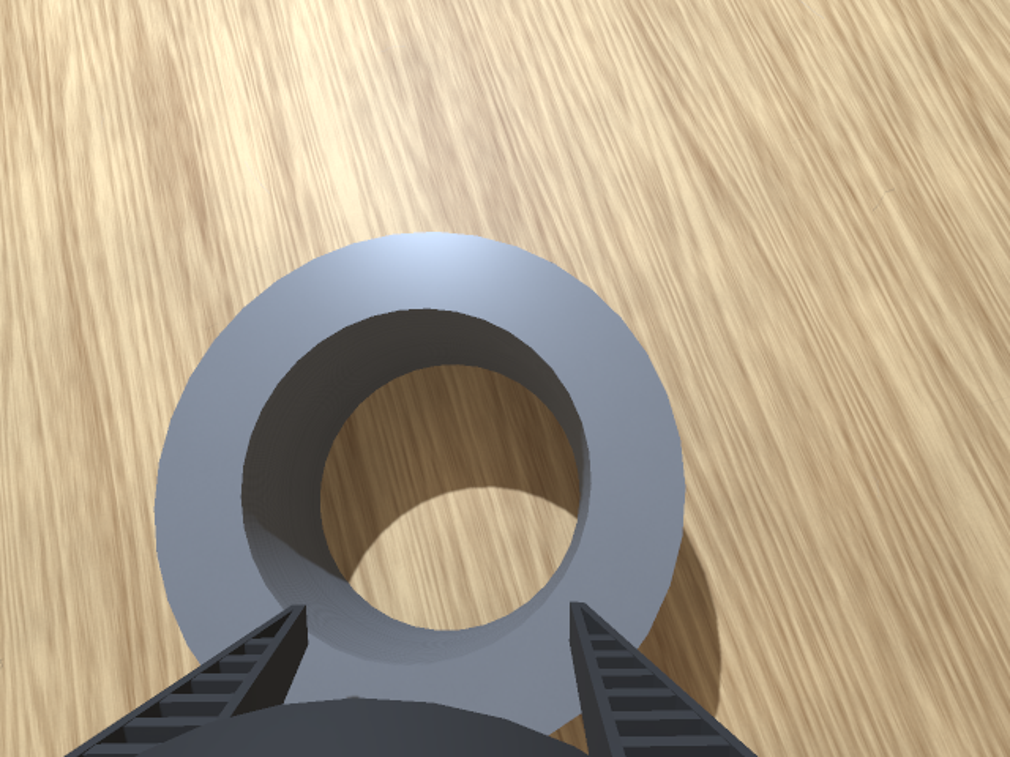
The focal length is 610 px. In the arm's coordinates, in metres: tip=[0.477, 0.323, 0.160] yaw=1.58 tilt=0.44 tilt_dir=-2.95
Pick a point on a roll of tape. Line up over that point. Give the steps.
Roll of tape: at (295, 412)
Spot straight below the gripper: (478, 591)
Error right in the image ≈ -0.043 m
Error up in the image ≈ 0.045 m
Image right, in the arm's axes = (cos(yaw), sin(yaw)) = (cos(1.58), sin(1.58)) = (-0.009, 1.000)
Image up, in the arm's axes = (-sin(yaw), cos(yaw)) = (-1.000, -0.009)
Move = error right × image right + error up × image up = -0.043 × (-0.009, 1.000) + 0.045 × (-1.000, -0.009) = (-0.045, -0.043) m
New position = tip + move = (0.477, 0.323) + (-0.045, -0.043) = (0.432, 0.280) m
Distance to move = √((-0.045)² + (-0.043)²) = 0.062 m
Lined up to begin with (within 0.02 m)? 0.062 ≥ 0.02, so no
